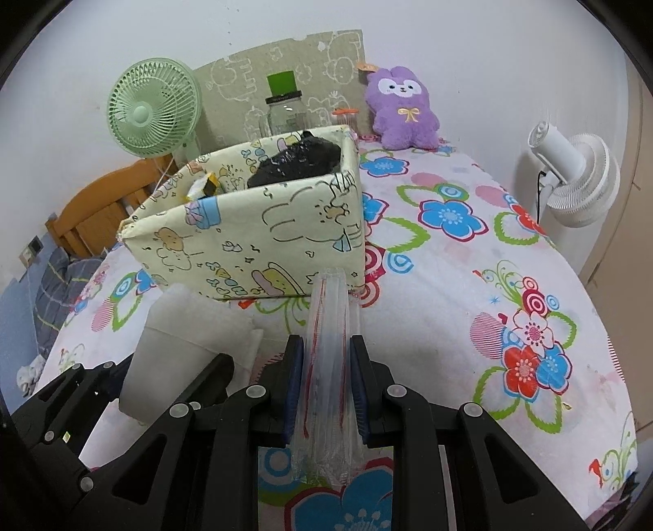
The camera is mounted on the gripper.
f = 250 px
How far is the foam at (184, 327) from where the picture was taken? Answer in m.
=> Looking through the camera, the foam at (184, 327) is about 0.121 metres away.
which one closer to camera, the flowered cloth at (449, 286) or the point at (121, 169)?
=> Weighing the flowered cloth at (449, 286) against the point at (121, 169) for camera distance, the nearer is the flowered cloth at (449, 286).
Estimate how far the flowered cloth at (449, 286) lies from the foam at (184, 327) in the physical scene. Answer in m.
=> A string stretched from the foam at (184, 327) to the flowered cloth at (449, 286) would measure 0.190 metres.
